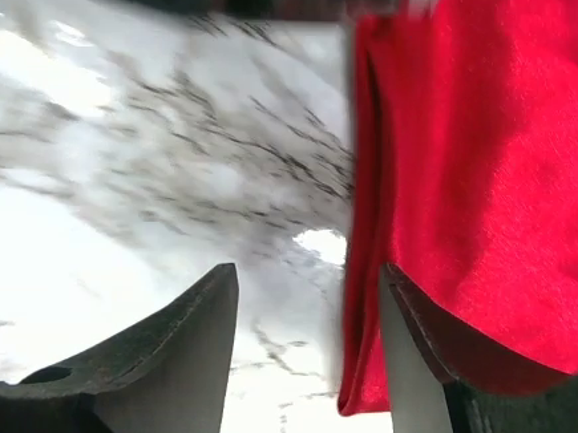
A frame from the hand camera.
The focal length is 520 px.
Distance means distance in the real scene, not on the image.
Q: How far from the spot at (234, 369) is the spot at (243, 307)?
A: approximately 2.6 cm
Q: The spot at (227, 241) is how far from the camera?
A: approximately 16.4 cm
Q: Camera-wise, the spot at (449, 420) or the spot at (437, 291), which is closer?
A: the spot at (449, 420)
Q: Length of the straight line joining the spot at (245, 243) and the spot at (449, 420)?
A: approximately 10.8 cm
